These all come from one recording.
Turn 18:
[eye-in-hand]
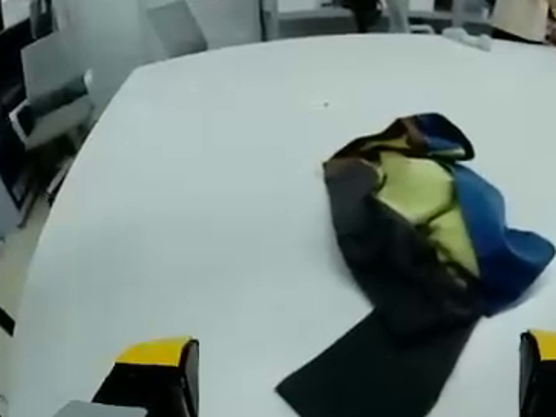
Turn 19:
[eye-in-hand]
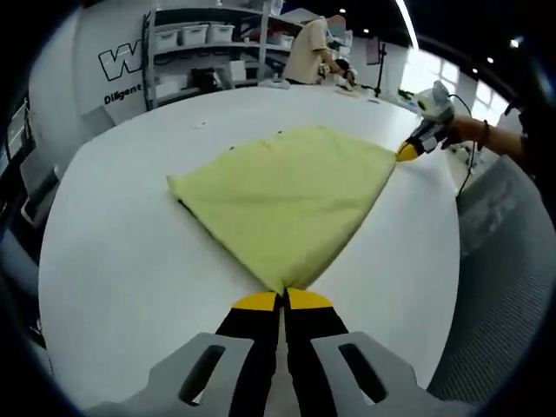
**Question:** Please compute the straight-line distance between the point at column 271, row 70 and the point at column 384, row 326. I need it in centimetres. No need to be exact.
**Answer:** approx 368 cm

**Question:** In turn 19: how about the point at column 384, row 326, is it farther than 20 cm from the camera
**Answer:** No.

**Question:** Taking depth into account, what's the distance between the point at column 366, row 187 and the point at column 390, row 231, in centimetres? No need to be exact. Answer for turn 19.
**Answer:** Just about 7 cm.

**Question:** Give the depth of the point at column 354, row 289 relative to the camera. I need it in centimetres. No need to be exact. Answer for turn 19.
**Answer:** The point at column 354, row 289 sits about 14 cm away.

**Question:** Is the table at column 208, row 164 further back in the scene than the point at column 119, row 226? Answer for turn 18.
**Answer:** Yes.

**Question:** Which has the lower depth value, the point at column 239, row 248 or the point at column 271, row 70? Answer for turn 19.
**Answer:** The point at column 239, row 248 is the nearer one.

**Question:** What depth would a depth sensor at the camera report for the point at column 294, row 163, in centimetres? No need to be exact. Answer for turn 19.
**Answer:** Maybe 26 cm.

